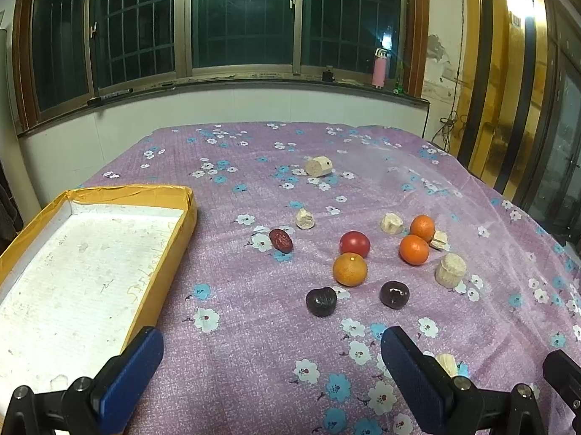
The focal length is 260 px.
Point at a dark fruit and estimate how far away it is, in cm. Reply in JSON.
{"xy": [321, 301], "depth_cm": 19.9}
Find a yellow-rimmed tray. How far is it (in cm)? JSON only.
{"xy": [86, 274], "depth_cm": 22.6}
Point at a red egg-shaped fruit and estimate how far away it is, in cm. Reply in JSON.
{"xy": [353, 242], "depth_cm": 24.8}
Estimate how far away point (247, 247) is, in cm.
27.2
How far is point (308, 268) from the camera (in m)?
0.248
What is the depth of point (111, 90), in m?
1.132
